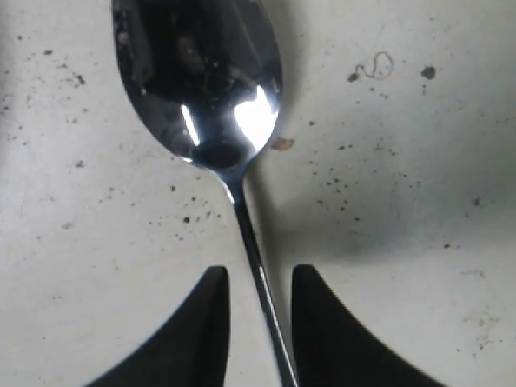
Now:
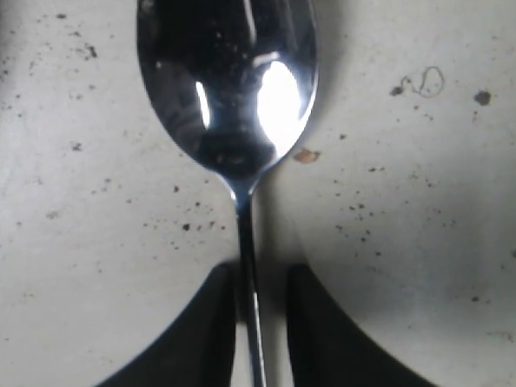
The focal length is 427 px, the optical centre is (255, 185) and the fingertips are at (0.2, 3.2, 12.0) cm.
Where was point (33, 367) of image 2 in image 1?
[69, 359]
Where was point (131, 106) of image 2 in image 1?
[122, 122]
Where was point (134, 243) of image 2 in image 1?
[142, 239]
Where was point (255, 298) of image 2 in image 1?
[261, 270]
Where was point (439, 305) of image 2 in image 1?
[417, 256]
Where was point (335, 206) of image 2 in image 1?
[314, 183]
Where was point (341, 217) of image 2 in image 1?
[321, 193]
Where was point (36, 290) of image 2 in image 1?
[63, 292]
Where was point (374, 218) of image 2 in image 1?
[349, 189]
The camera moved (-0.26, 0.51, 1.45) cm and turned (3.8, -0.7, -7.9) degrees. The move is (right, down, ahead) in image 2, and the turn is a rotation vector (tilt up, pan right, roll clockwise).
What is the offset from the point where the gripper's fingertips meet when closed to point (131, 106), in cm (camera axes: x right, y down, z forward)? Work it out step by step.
In image 1: (122, 122)
Lens distortion: small
Corrected for the turn = (122, 122) rotated by (-3.8, 0.7, 7.9) degrees = (137, 134)
Parallax in y = 134 − 106 = 28 px
Pixels from centre = 134 − 185 = -51 px
Depth = (focal length × move down − pixels from centre × move ahead) ÷ parallax = (427 × 0.51 − (-51) × 1.45) ÷ 28 = (217.77 − (-73.95)) ÷ 28 = 291.72 ÷ 28 = 10.4 cm
Right of the camera = (x − centre x) × depth ÷ focal length = (131 − 255) × 10.4 ÷ 427 = -3.0 cm
Down from the camera = (y − centre y) × depth ÷ focal length = (106 − 185) × 10.4 ÷ 427 = -1.9 cm
Offset = (right, down, depth) − fingertips = (-3.0, -1.9, 10.4) − (0.2, 3.2, 12.0) = (-3.2, -5.1, -1.6) cm
Between the fingers? no
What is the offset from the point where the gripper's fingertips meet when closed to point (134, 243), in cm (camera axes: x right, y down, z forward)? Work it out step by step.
In image 1: (142, 239)
Lens distortion: small
Corrected for the turn = (142, 239) rotated by (-3.8, 0.7, 7.9) degrees = (138, 252)
Parallax in y = 252 − 243 = 9 px, too small to triangulate
Estimated depth ≈ 11.8 cm
Right of the camera = (x − centre x) × depth ÷ focal length = (134 − 255) × 11.8 ÷ 427 = -3.3 cm
Down from the camera = (y − centre y) × depth ÷ focal length = (243 − 185) × 11.8 ÷ 427 = 1.6 cm
Offset = (right, down, depth) − fingertips = (-3.3, 1.6, 11.8) − (0.2, 3.2, 12.0) = (-3.5, -1.6, -0.2) cm
Between the fingers? maybe
